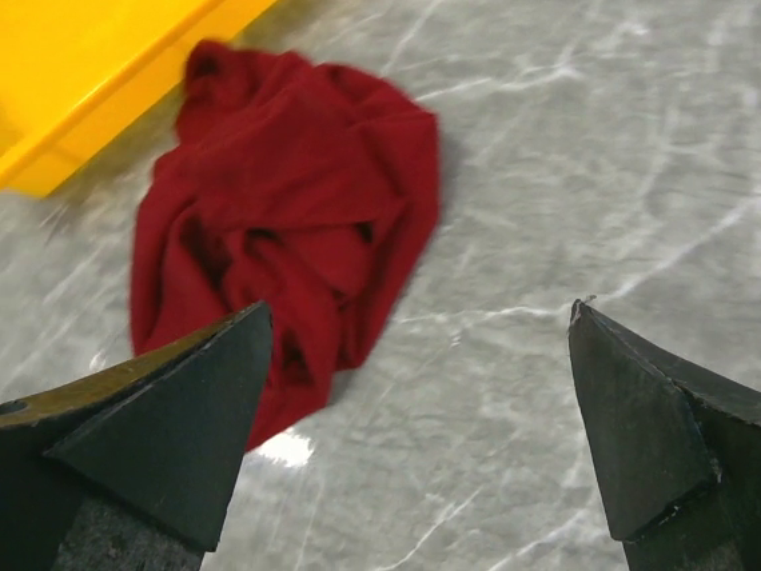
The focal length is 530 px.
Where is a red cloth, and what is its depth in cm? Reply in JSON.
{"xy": [294, 199], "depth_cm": 31.4}
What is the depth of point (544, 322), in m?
0.38
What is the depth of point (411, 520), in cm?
35.8
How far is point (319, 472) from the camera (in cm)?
36.9
